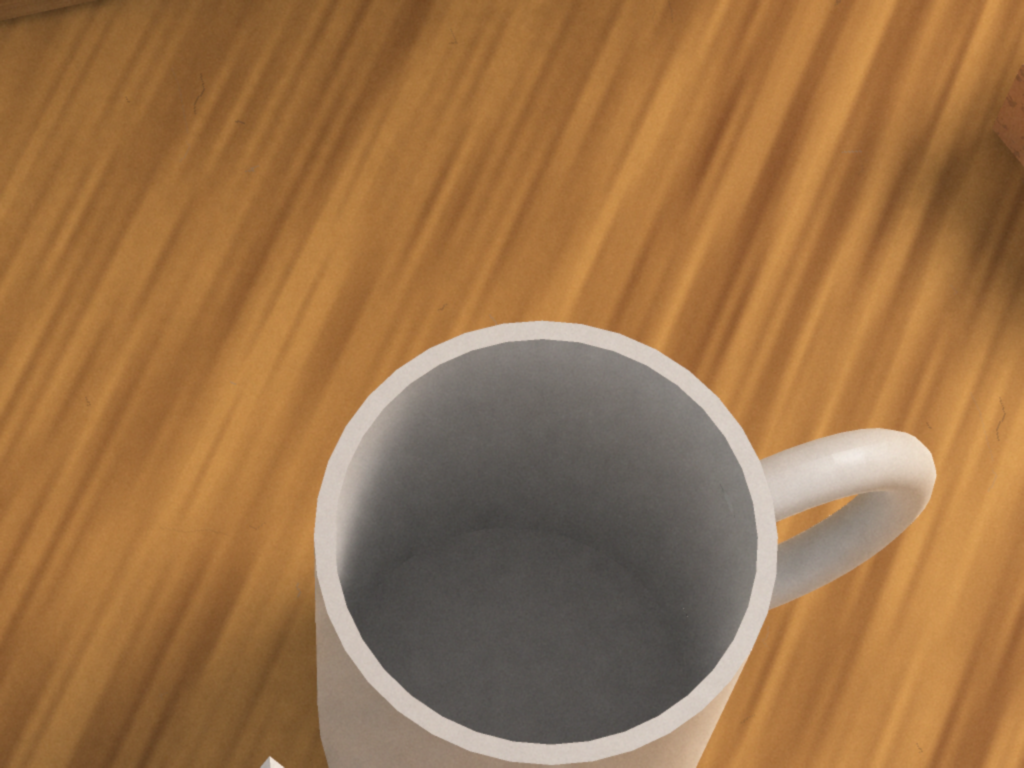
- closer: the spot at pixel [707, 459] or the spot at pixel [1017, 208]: spot at pixel [707, 459]
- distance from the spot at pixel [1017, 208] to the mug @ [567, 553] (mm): 113
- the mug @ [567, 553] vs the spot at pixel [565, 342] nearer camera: spot at pixel [565, 342]
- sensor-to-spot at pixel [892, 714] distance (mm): 551
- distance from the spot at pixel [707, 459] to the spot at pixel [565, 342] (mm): 30
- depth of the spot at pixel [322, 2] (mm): 595
